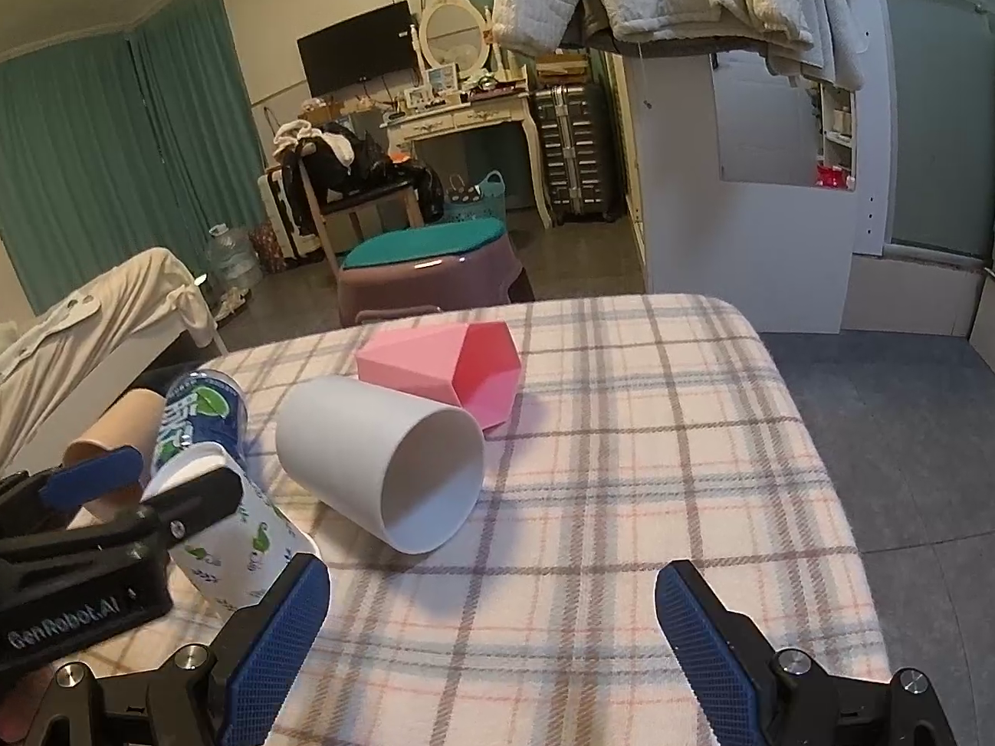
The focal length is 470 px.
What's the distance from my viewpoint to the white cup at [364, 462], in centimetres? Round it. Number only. 19
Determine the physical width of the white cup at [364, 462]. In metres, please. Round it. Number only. 0.06
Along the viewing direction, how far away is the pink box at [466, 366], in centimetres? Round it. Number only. 26
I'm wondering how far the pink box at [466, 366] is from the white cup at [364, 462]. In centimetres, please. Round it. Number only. 9
